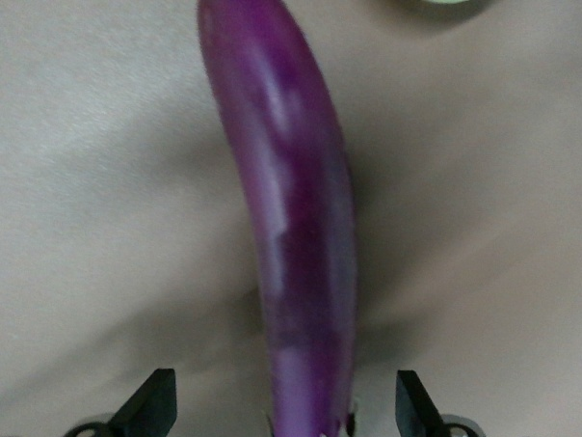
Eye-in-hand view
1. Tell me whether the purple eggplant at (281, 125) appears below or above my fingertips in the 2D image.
Above.
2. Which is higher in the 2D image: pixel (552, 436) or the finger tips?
The finger tips.
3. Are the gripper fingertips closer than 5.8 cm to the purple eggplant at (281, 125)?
No.
